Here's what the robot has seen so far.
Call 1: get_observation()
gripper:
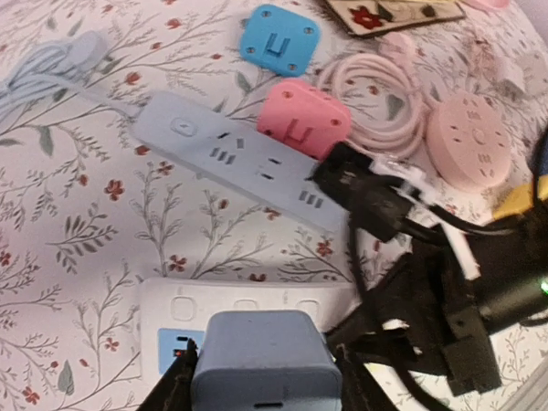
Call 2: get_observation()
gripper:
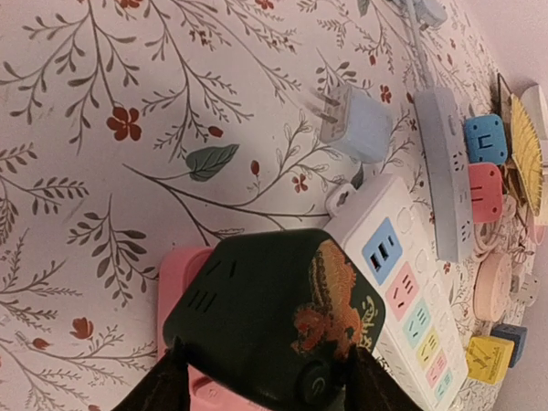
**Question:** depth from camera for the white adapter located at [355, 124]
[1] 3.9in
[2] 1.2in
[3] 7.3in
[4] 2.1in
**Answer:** 3

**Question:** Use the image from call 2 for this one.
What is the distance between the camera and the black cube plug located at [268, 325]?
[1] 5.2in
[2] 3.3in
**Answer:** 2

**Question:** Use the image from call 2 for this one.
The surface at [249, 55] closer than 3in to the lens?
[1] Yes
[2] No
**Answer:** 2

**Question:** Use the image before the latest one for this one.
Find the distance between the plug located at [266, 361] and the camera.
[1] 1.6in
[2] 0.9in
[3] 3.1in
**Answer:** 3

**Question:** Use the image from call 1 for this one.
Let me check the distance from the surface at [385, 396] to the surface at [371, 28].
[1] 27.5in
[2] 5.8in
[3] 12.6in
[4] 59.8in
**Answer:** 3

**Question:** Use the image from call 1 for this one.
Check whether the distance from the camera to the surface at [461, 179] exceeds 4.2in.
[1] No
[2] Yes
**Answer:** 2

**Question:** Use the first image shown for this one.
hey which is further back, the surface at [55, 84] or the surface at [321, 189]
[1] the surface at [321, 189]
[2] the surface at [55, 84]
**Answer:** 2

